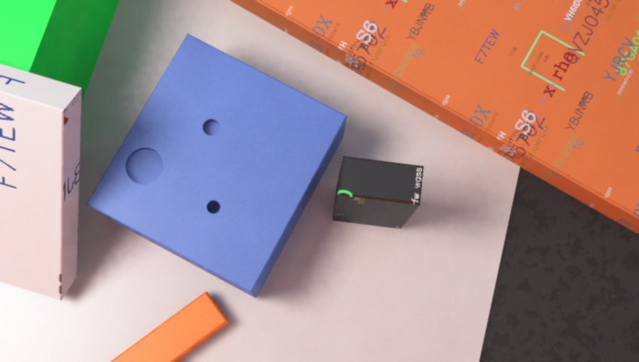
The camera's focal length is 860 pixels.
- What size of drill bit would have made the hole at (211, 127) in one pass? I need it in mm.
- About 7 mm.
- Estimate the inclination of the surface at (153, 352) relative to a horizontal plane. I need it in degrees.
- About 0°.
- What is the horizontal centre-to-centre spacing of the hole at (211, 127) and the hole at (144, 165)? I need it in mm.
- About 31 mm.
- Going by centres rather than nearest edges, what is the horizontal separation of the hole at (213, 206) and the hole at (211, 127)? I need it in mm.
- About 33 mm.
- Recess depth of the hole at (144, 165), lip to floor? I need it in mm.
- About 3 mm.
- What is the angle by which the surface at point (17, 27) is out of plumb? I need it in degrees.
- About 90°.
